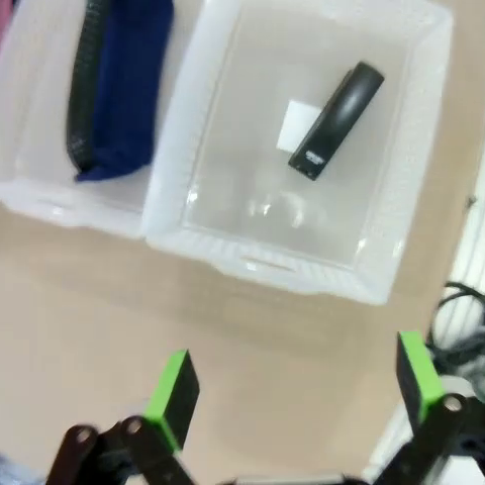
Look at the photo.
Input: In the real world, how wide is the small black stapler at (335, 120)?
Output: 3.1 centimeters
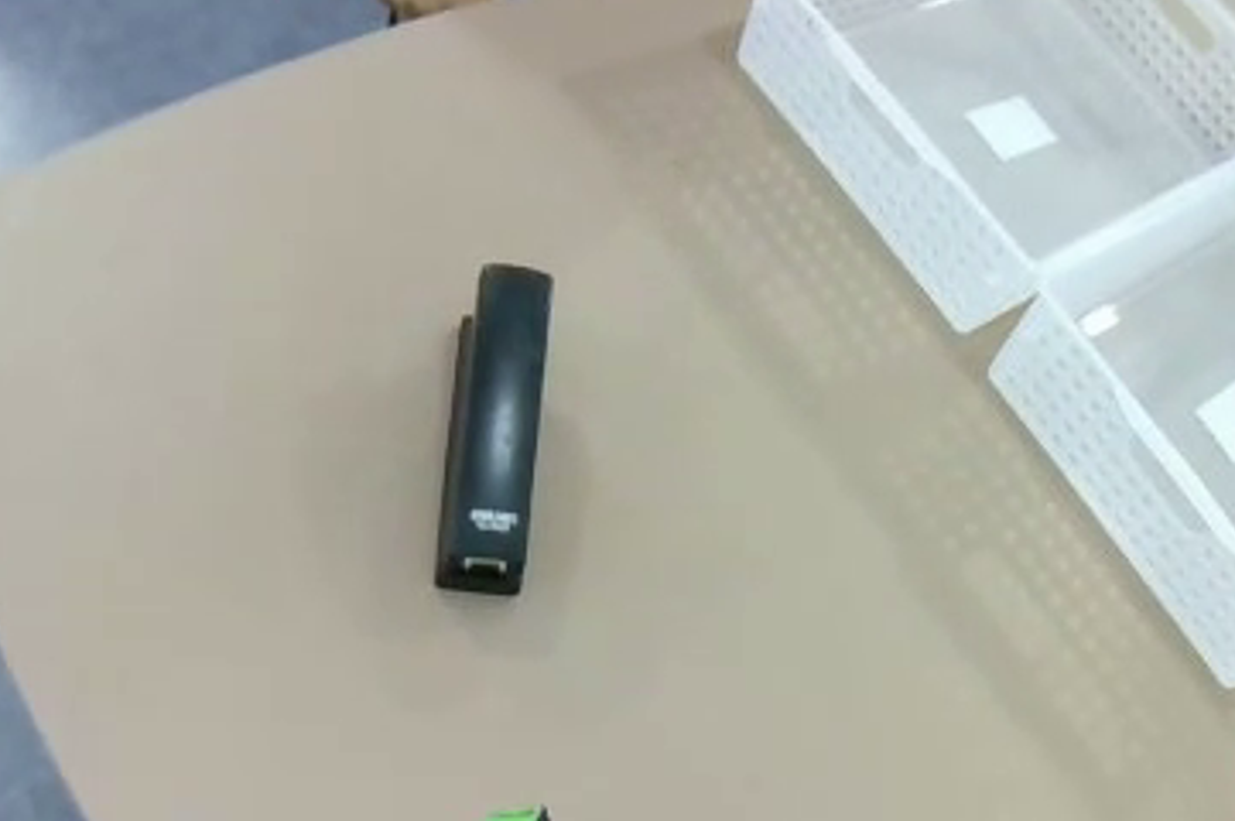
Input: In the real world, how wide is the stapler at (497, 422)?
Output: 3.4 centimeters
